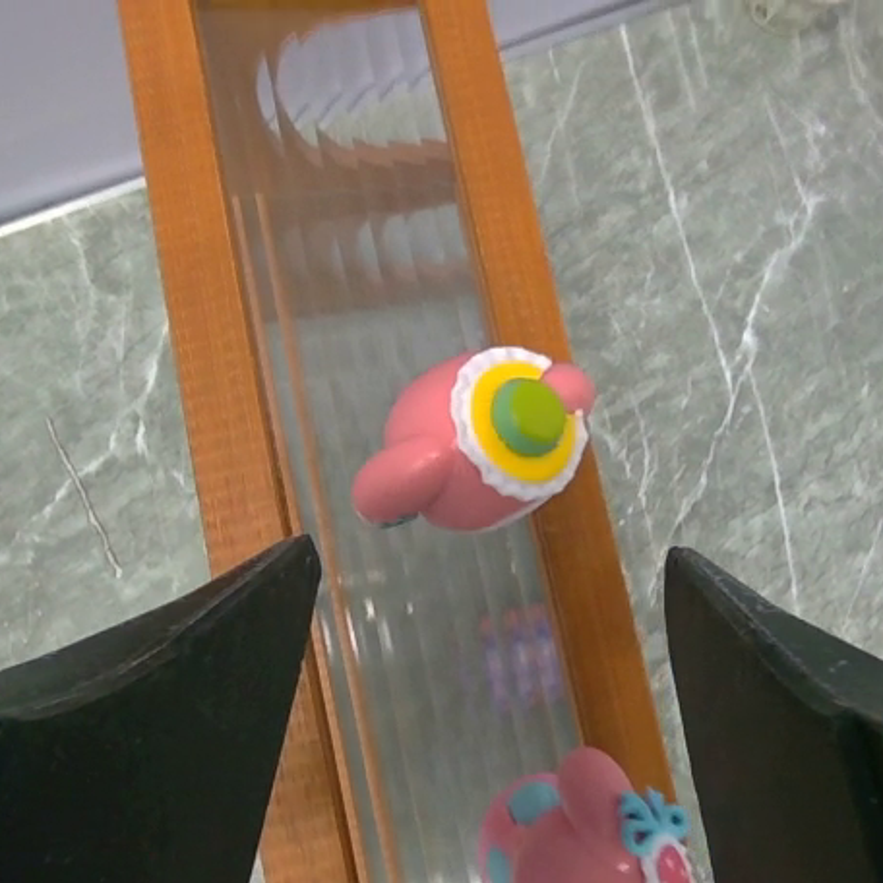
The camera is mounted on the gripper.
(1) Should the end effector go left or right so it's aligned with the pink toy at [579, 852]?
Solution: right
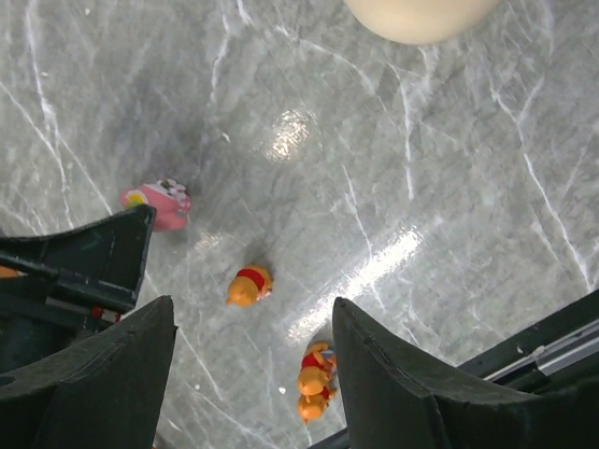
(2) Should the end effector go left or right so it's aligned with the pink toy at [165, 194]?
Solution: left
